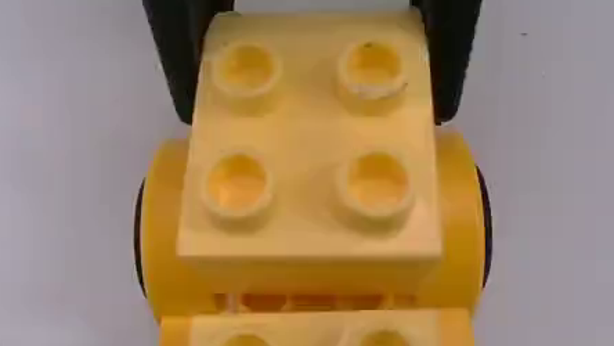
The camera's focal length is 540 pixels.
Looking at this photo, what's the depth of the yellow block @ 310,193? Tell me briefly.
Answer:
About 66 mm from the camera.
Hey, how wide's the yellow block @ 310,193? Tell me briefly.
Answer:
I'd estimate 31 mm.
